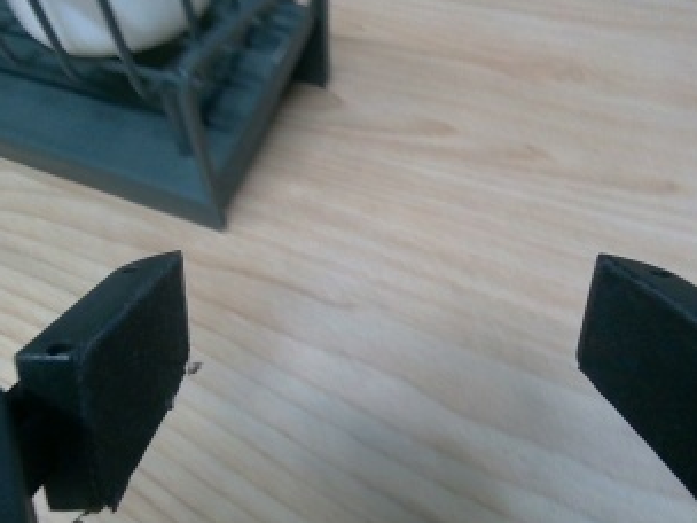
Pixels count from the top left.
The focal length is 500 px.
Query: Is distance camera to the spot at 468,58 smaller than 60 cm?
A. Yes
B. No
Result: A.
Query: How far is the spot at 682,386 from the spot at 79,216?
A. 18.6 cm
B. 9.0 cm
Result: A.
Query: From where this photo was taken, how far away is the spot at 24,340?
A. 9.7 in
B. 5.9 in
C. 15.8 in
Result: B.
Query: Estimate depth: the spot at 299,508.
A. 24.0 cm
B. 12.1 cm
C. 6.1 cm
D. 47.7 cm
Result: B.
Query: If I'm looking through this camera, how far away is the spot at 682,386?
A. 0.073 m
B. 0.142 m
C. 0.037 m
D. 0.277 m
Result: A.
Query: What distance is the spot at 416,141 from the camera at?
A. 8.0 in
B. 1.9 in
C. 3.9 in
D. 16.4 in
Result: A.
